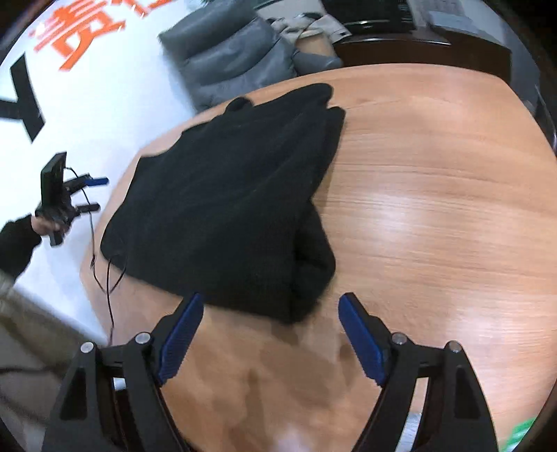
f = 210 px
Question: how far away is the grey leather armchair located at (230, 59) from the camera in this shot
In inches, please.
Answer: 33.1 inches.

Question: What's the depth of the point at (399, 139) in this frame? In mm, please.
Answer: 224 millimeters.

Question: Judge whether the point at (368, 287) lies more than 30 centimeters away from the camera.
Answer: No.

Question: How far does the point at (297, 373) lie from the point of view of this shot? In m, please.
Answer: 0.176 meters.

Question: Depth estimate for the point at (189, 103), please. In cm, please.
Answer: 107.3 centimeters.

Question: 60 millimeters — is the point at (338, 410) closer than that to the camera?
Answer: No.

